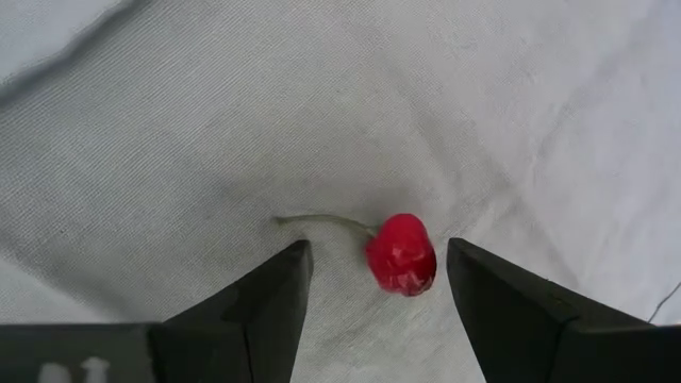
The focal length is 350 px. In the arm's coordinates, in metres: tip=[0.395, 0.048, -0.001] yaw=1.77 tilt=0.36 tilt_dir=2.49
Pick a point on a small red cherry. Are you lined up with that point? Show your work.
Small red cherry: pixel (401, 253)
Spot straight below the gripper: (375, 255)
Error right in the picture ≈ 0.002 m
Error up in the picture ≈ 0.005 m
Picture right, in the arm's axes = (cos(yaw), sin(yaw)) = (cos(1.77), sin(1.77)) = (-0.198, 0.980)
Picture up, in the arm's axes = (-sin(yaw), cos(yaw)) = (-0.980, -0.198)
Move = error right · picture right + error up · picture up = 0.002 · (-0.198, 0.980) + 0.005 · (-0.980, -0.198) = (-0.005, 0.001) m
New position = tip + move = (0.395, 0.048) + (-0.005, 0.001) = (0.390, 0.049) m
Distance to move = √((-0.005)² + 0.001²) = 0.005 m
Lined up (within 0.02 m)? 0.005 < 0.02, so yes
